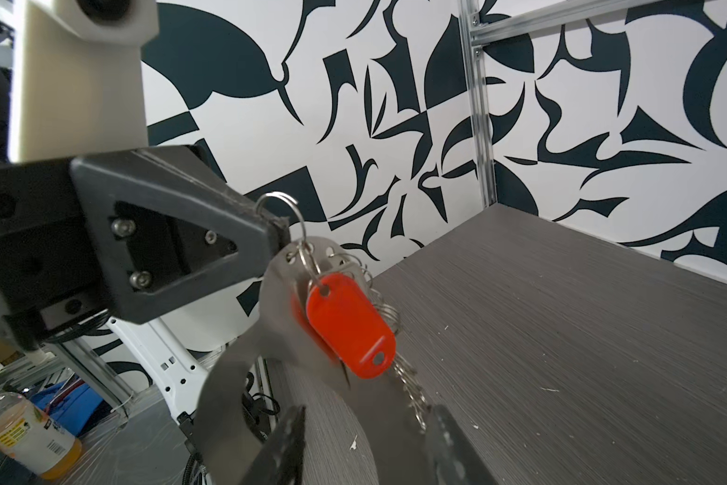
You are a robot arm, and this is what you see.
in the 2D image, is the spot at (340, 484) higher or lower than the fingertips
In the 2D image, the spot at (340, 484) appears lower than the fingertips.
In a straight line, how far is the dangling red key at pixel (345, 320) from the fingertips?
The gap is 2.8 centimeters.
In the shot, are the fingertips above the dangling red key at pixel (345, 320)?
No.
